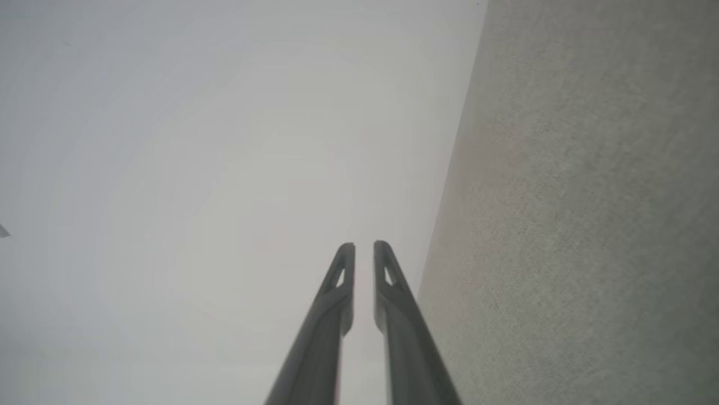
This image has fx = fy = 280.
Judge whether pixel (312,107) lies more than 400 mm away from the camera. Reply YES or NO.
YES

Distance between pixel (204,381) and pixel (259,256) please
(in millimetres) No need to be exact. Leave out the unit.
438

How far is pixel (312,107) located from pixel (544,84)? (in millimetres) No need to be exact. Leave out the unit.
394

